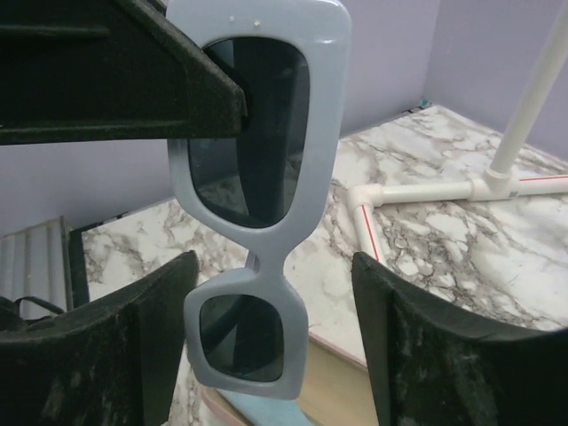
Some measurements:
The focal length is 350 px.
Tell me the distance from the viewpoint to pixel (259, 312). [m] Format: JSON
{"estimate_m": 0.117}
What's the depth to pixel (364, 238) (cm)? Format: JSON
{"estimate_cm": 43.1}
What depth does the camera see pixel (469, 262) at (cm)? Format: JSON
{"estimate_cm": 42.2}
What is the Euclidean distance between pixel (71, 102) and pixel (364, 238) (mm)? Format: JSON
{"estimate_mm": 383}
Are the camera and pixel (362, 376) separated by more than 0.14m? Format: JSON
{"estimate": true}
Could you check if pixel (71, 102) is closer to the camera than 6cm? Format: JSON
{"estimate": false}
